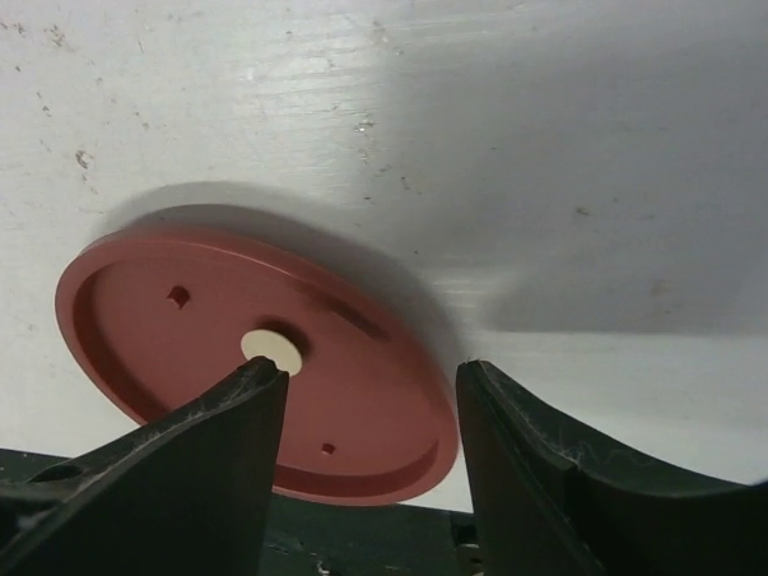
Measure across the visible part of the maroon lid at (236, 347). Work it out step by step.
Real size ≈ 14.1 cm
Edges: (71, 264), (455, 458)
Size in the image = √((455 − 71)² + (458 − 264)²) = 430 px
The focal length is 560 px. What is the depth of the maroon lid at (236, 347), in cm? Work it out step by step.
Distance = focal length × real size / size in the image = 560 × 14.1 / 430 = 18.4 cm
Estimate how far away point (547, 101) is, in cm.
11.2
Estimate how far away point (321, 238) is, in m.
0.153
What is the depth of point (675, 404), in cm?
16.1
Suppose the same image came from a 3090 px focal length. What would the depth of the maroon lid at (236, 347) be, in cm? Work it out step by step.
Distance = focal length × real size / size in the image = 3090 × 14.1 / 430 = 101.3 cm
